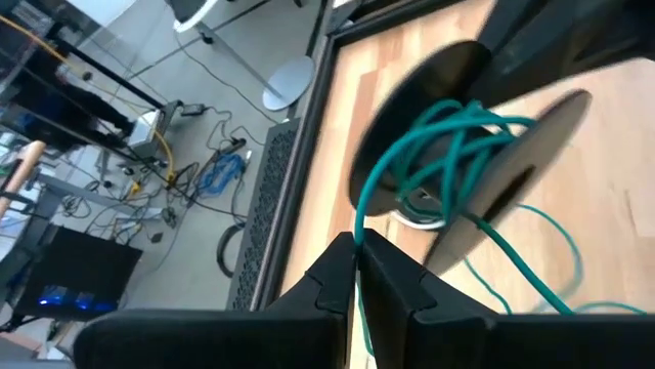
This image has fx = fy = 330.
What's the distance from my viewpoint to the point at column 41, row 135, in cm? Close to 223.5cm.
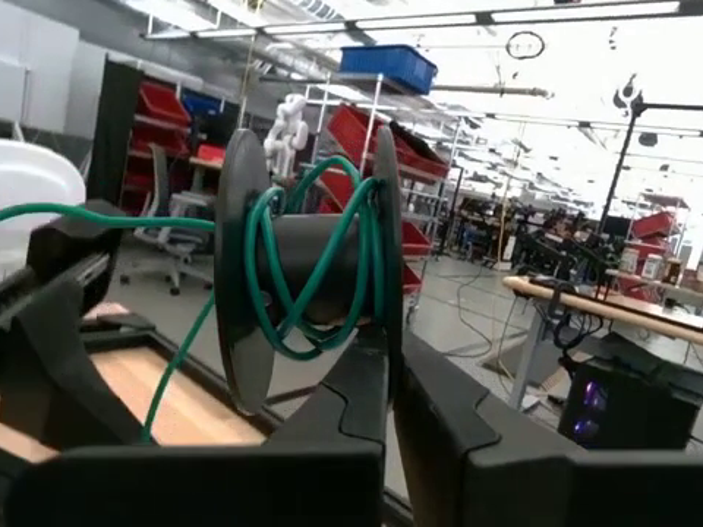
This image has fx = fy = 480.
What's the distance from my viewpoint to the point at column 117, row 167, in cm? Close to 413.7cm.
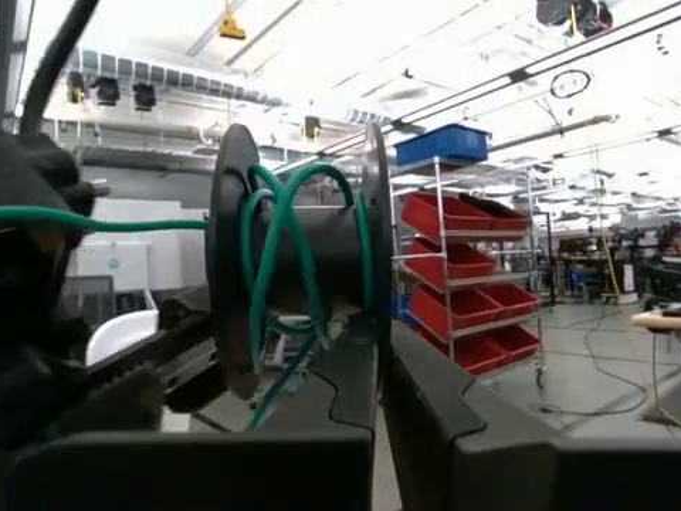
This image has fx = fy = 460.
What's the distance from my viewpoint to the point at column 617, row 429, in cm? Close to 271.0cm.
